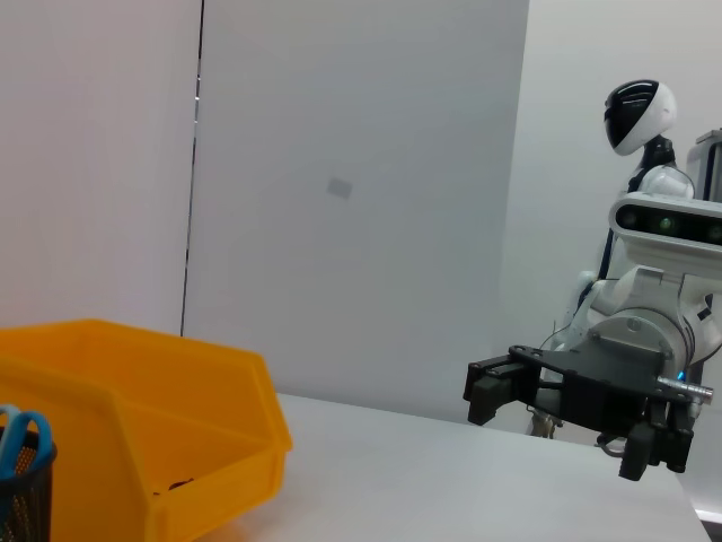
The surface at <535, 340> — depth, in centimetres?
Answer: 232.0 cm
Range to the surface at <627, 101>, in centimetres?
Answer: 192.0 cm
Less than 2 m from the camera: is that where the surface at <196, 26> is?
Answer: yep
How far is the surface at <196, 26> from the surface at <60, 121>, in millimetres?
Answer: 291 mm
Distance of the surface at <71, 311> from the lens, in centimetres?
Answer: 68.5 cm
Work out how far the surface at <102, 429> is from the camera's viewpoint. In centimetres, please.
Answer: 39.9 cm
